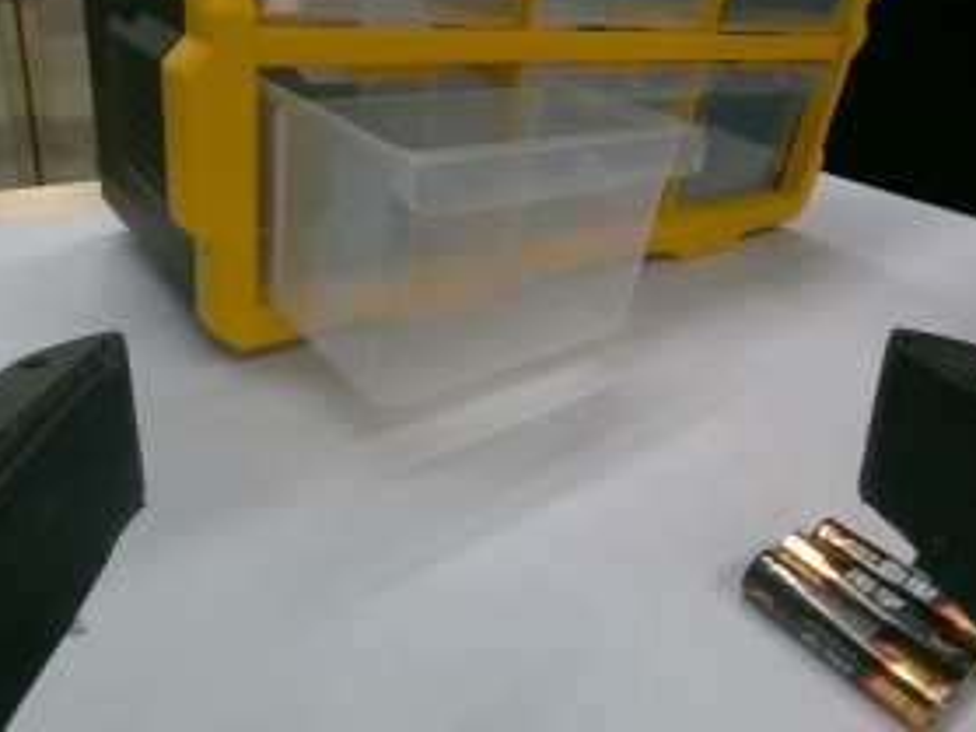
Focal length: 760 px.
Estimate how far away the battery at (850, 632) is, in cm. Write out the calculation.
Actual size ≈ 1.5 cm
Edge pixels: (830, 660), (866, 613)
Apparent size = √((866 - 830)² + (660 - 613)²) = 59 px
Depth = focal length · actual size / apparent size = 760 · 1.5 / 59 = 19.3 cm
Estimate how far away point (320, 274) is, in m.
0.238
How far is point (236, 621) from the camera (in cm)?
18.5
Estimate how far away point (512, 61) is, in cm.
30.1
